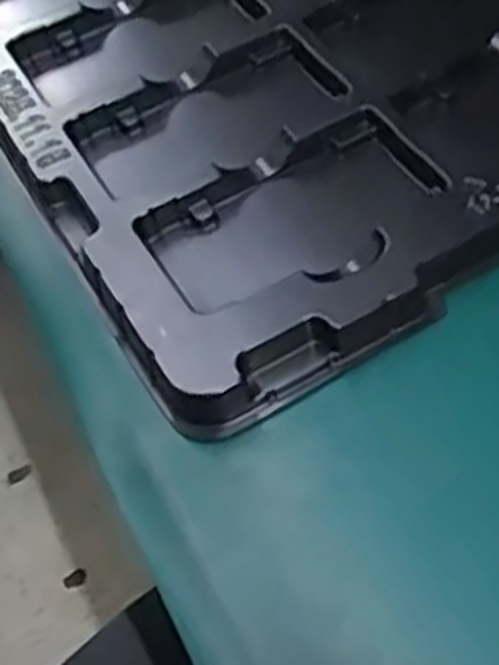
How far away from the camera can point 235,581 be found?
1.191 ft

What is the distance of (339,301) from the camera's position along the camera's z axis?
0.404m

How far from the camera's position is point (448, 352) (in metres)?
0.401

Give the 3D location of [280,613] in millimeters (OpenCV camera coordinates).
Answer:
(12, 103, 352)

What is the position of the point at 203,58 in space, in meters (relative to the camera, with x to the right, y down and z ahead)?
(-0.024, -0.147, 0.524)

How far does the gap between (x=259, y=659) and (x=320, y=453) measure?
8.5cm

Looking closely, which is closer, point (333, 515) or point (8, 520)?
point (333, 515)

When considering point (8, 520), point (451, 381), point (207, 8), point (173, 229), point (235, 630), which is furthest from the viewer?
point (8, 520)

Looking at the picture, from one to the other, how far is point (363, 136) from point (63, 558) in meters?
0.853

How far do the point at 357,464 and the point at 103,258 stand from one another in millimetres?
151

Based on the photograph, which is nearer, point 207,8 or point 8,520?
point 207,8

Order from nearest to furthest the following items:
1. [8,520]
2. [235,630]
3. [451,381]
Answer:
[235,630], [451,381], [8,520]

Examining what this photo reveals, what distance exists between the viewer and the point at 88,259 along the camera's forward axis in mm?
443

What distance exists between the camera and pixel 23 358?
136.3 centimetres

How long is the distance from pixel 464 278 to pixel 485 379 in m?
0.054

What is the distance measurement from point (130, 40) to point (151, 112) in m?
0.070

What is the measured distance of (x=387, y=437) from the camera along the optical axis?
384 mm

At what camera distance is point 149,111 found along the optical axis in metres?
0.516

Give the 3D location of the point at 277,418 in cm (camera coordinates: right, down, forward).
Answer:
(1.2, 3.6, 40.0)

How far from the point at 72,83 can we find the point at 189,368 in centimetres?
24.8

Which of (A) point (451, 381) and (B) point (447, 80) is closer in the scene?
(A) point (451, 381)

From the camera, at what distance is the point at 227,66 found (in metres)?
0.525

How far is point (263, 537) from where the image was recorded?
371 mm
